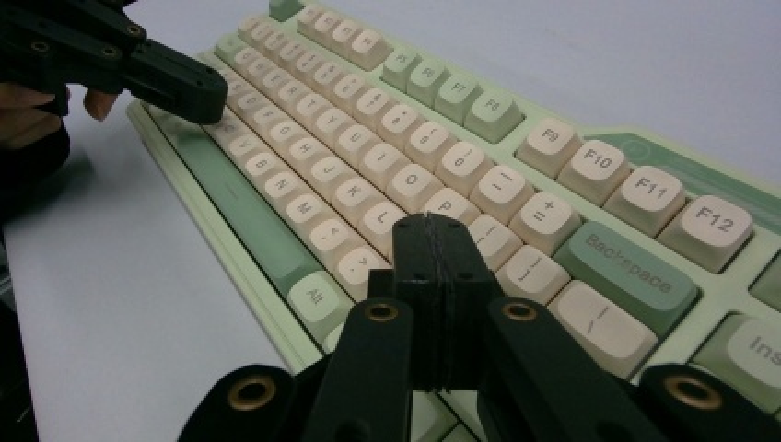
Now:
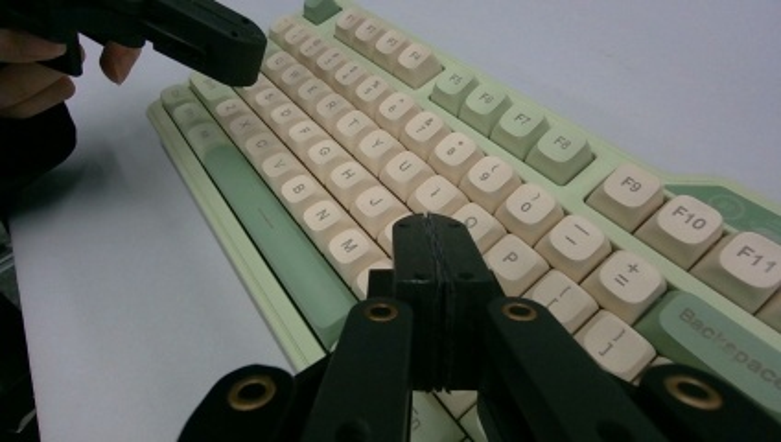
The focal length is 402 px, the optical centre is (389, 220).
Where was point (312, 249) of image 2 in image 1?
[272, 215]
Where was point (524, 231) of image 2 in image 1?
[457, 182]
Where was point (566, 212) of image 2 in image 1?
[495, 164]
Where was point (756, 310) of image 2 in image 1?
[655, 234]
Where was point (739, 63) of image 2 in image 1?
[669, 33]
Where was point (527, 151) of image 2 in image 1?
[464, 116]
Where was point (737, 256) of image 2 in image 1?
[636, 187]
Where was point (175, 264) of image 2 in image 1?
[155, 244]
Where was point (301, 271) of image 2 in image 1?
[262, 234]
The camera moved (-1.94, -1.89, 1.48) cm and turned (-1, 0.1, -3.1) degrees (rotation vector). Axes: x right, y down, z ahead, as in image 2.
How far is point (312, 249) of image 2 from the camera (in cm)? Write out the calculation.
In image 1: (272, 215)
Lens distortion: small
Without the rotation = (272, 215) rotated by (1, -0.1, 3.1) degrees = (272, 202)
Disparity in y = 202 − 249 = -47 px
Pixels from centre = 202 − 220 = -18 px
Depth = (focal length × move down − pixels from centre × move ahead) / disparity = (402 × (-1.89) − (-18) × 1.48) / (-47) = (-759.78 − (-26.64)) / (-47) = -733.14 / (-47) = 15.6 cm
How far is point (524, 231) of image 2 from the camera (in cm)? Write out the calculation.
In image 1: (457, 182)
Lens distortion: small
Without the rotation = (457, 182) rotated by (1, -0.1, 3.1) degrees = (459, 179)
Disparity in x = 459 − 524 = -65 px
Pixels from centre = 459 − 389 = 70 px
Depth = (focal length × move right − pixels from centre × move ahead) / disparity = (402 × (-1.94) − 70 × 1.48) / (-65) = (-779.88 − 103.6) / (-65) = -883.48 / (-65) = 13.6 cm
